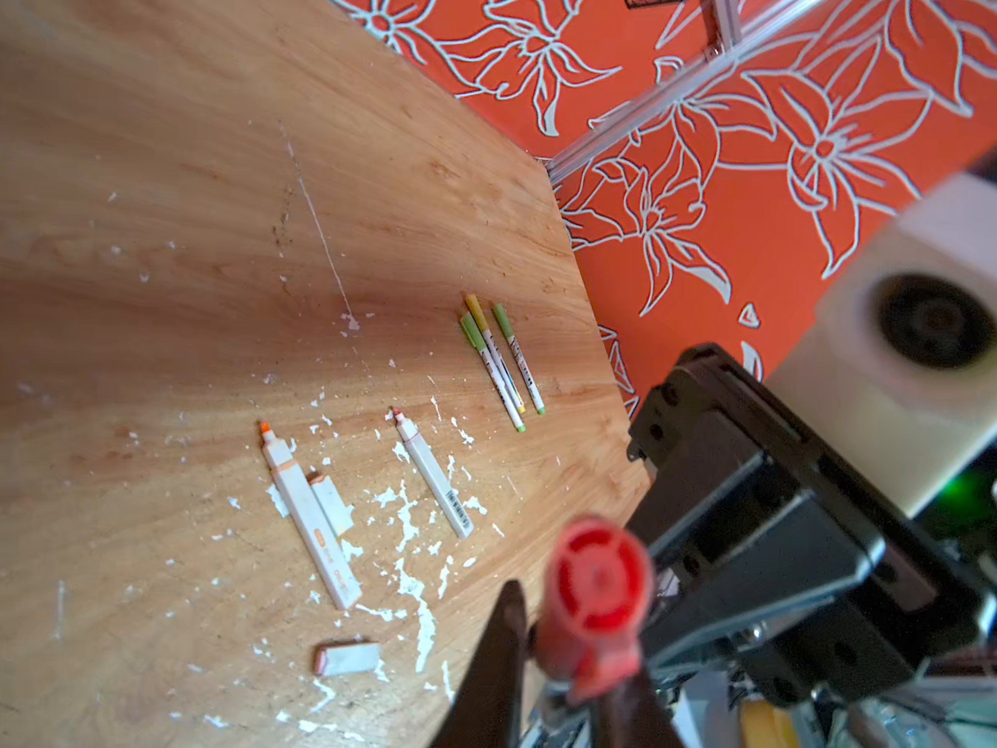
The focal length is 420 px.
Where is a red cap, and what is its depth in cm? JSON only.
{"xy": [581, 572], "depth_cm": 7.0}
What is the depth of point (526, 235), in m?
0.690
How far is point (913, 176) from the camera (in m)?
0.649
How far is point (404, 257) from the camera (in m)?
0.427
